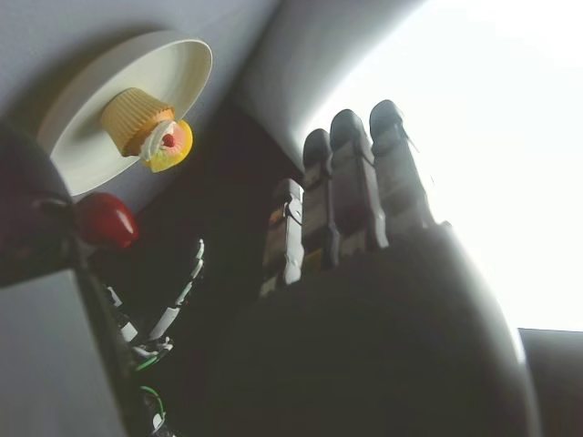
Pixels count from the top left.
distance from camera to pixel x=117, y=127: 29 centimeters.
